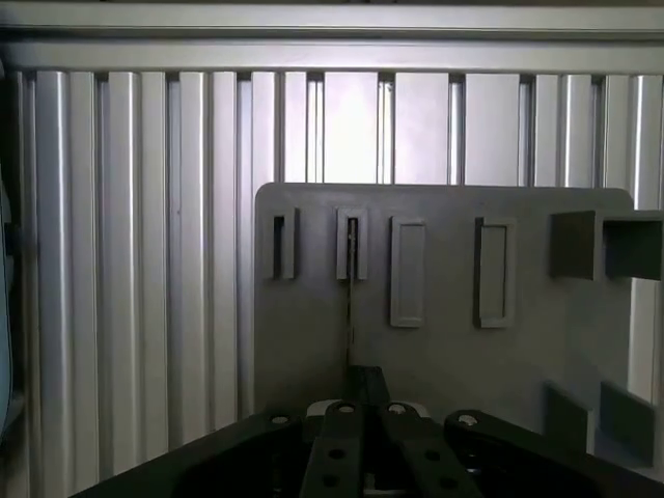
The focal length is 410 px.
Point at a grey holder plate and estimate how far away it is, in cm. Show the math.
Position in the image: (490, 306)
Edges: (255, 313), (629, 319)
Size in pixels = √((629 − 255)² + (319 − 313)²) = 374 px
True size ≈ 20.8 cm
Distance = focal length × true size ÷ size in pixels = 410 × 20.8 ÷ 374 = 22.8 cm
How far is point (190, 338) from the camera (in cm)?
23.1
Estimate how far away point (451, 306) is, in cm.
22.2
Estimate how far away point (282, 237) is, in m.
0.204
